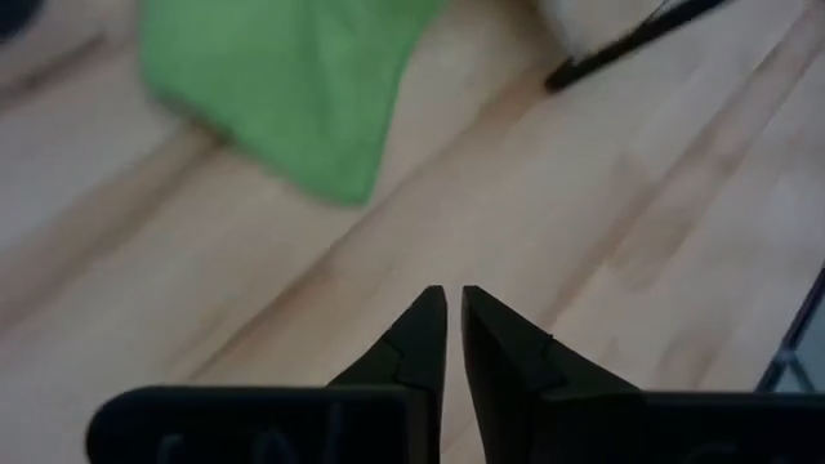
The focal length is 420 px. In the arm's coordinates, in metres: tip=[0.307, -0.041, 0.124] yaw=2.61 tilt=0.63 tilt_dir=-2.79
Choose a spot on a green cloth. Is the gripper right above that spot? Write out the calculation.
Green cloth: pixel (281, 68)
Where the gripper would land: (328, 298)
Offset right in the picture ≈ -0.034 m
Offset up in the picture ≈ 0.121 m
Picture right, in the arm's axes = (cos(yaw), sin(yaw)) = (cos(2.61), sin(2.61)) = (-0.862, 0.507)
Picture up, in the arm's axes = (-sin(yaw), cos(yaw)) = (-0.507, -0.862)
Move = offset right × picture right + offset up × picture up = -0.034 × (-0.862, 0.507) + 0.121 × (-0.507, -0.862) = (-0.032, -0.122) m
Target = tip + move = (0.307, -0.041) + (-0.032, -0.122) = (0.275, -0.163) m
Length of the move = √((-0.032)² + (-0.122)²) = 0.126 m
Lined up (within 0.02 m)? 0.126 ≥ 0.02, so no
